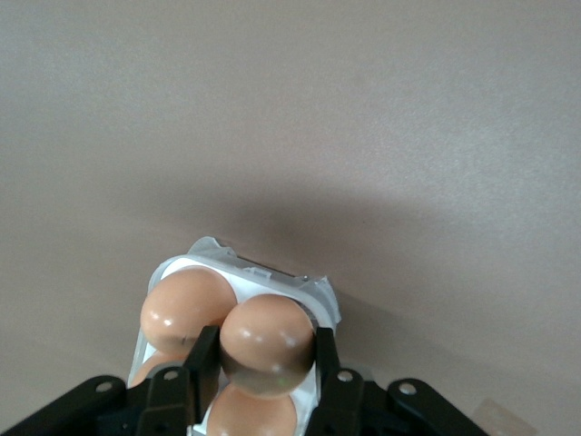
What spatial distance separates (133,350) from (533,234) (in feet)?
0.81

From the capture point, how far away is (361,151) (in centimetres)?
19.0

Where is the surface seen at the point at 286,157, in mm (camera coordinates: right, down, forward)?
(-4, -35, 199)

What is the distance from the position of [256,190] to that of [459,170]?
0.11m

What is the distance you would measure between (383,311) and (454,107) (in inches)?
4.48

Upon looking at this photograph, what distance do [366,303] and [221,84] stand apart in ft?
0.49

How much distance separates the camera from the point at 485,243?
180mm

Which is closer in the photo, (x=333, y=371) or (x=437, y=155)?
(x=333, y=371)

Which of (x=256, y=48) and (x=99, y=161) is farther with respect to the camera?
(x=99, y=161)

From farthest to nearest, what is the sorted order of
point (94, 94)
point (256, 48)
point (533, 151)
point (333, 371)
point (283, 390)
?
point (94, 94)
point (256, 48)
point (533, 151)
point (283, 390)
point (333, 371)

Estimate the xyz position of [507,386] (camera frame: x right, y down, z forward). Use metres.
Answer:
(0.113, 0.088, 0.184)

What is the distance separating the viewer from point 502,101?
17.3cm

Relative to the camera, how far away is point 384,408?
10.7cm

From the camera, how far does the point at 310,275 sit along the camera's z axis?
0.20m

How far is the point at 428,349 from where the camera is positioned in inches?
7.52

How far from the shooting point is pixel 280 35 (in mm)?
194

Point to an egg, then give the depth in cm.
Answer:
(267, 344), 13.7 cm

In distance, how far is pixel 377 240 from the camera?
0.630ft
